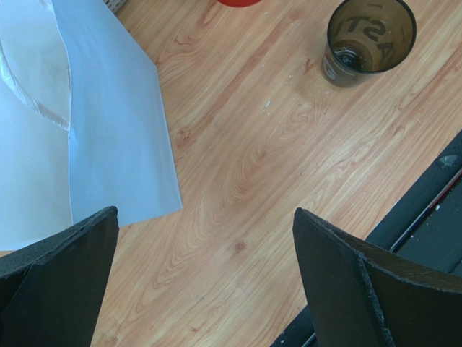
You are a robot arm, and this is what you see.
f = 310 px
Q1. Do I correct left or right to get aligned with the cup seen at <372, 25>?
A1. Right.

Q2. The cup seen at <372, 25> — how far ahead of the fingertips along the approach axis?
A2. ~29.2cm.

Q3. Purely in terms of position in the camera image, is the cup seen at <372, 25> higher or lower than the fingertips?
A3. Higher.

